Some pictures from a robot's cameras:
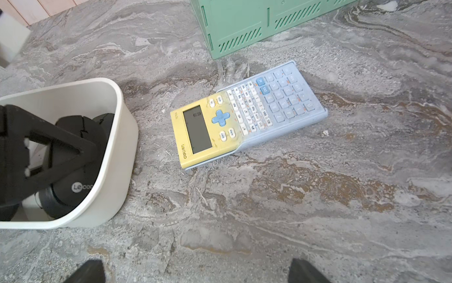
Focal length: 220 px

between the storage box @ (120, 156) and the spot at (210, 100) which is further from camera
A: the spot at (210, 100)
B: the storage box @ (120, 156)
A: the spot at (210, 100)

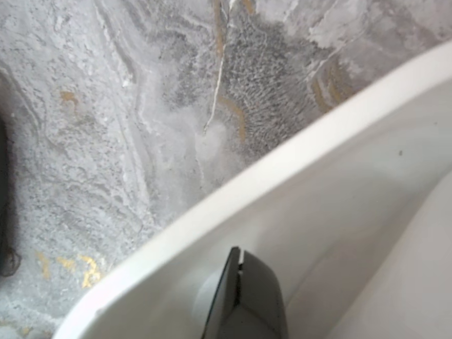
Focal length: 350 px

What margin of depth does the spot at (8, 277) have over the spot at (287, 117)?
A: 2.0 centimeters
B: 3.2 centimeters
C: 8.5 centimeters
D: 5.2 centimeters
B: 3.2 centimeters

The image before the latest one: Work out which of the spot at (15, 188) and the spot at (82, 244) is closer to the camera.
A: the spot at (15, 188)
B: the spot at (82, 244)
A: the spot at (15, 188)

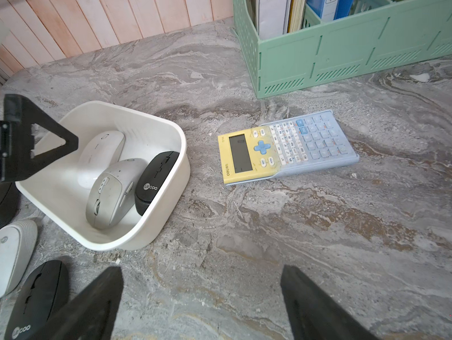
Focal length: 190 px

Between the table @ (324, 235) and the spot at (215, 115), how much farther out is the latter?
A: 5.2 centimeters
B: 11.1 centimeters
B: 11.1 centimeters

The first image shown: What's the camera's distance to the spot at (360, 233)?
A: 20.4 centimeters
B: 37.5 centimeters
A: 20.4 centimeters

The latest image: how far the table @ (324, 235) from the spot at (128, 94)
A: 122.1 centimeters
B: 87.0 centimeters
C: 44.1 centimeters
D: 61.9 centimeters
C: 44.1 centimeters

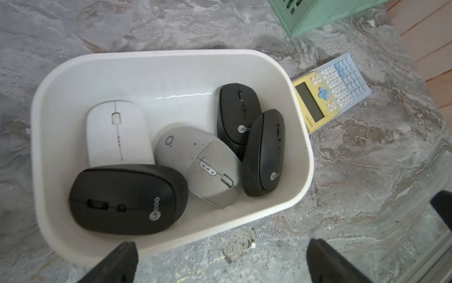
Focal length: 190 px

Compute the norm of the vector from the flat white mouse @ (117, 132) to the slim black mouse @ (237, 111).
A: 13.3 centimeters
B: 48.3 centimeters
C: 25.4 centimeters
A: 13.3 centimeters

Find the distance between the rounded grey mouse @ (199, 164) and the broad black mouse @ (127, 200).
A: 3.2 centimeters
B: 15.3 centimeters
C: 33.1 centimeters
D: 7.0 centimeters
D: 7.0 centimeters

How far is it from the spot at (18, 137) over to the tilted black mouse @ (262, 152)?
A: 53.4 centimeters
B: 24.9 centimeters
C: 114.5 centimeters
B: 24.9 centimeters

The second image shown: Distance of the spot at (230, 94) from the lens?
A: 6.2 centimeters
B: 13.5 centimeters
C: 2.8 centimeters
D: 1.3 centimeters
B: 13.5 centimeters

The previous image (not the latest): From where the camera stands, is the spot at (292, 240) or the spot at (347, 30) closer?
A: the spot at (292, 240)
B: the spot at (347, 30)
A: the spot at (292, 240)

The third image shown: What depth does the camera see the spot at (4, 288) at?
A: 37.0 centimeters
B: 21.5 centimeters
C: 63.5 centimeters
B: 21.5 centimeters

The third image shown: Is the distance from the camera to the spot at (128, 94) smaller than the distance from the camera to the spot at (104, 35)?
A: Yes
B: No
A: Yes

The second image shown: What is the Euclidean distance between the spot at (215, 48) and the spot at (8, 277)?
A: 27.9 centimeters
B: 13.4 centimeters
B: 13.4 centimeters

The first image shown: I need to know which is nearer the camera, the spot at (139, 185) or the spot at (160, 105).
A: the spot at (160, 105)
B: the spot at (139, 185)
B: the spot at (139, 185)

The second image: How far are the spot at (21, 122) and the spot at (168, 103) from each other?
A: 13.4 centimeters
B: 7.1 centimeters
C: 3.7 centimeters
B: 7.1 centimeters

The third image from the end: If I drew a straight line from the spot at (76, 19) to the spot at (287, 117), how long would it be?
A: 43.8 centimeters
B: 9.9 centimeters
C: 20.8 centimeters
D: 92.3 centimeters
B: 9.9 centimeters

